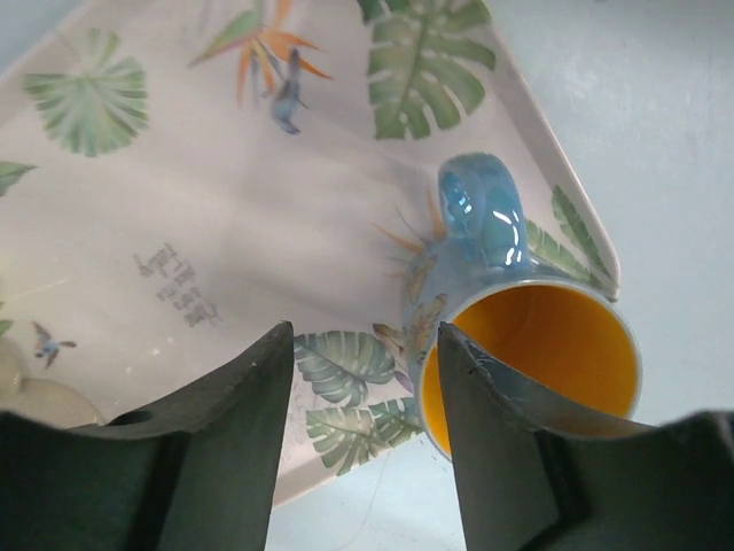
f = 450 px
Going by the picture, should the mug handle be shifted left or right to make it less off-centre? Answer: left
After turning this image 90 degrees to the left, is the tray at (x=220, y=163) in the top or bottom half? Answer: bottom
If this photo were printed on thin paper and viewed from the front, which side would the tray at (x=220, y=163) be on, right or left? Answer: left
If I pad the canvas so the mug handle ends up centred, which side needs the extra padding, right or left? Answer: right
